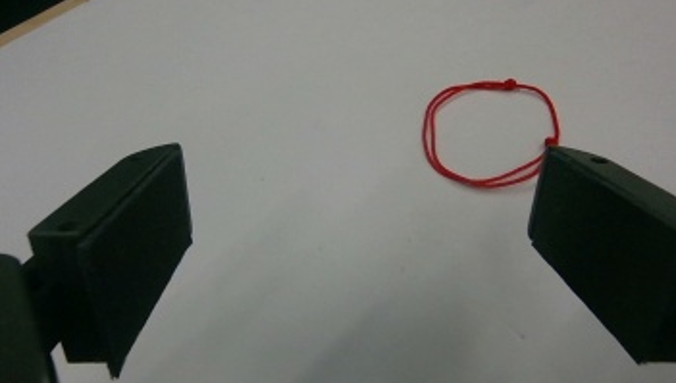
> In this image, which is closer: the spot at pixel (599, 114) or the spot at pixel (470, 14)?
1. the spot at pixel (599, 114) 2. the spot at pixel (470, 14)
1. the spot at pixel (599, 114)
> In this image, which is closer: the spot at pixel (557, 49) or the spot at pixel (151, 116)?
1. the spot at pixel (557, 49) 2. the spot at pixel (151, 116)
1. the spot at pixel (557, 49)
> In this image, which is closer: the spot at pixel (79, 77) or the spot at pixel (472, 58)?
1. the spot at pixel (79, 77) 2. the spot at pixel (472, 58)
2. the spot at pixel (472, 58)
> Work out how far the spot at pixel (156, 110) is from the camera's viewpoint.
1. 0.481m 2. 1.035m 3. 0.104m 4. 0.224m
4. 0.224m
